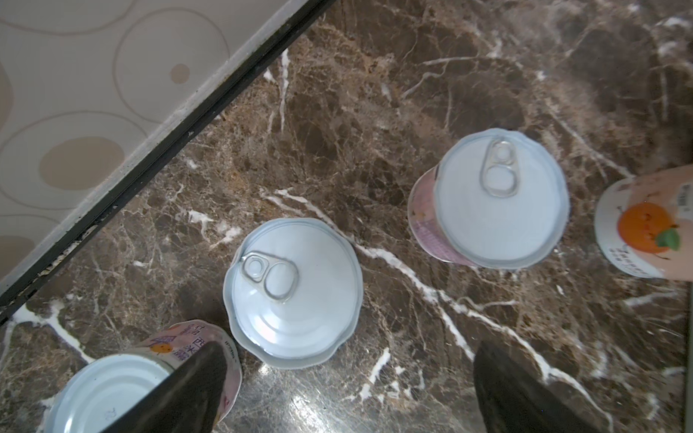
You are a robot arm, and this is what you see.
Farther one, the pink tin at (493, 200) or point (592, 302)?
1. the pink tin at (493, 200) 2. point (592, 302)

2

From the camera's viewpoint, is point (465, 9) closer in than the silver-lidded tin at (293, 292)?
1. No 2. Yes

1

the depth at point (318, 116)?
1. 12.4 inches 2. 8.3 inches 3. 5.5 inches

2

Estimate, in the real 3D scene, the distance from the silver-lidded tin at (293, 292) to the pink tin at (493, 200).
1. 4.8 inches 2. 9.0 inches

1

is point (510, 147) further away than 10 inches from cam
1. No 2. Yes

1

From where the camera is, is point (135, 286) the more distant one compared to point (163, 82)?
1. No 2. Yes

1

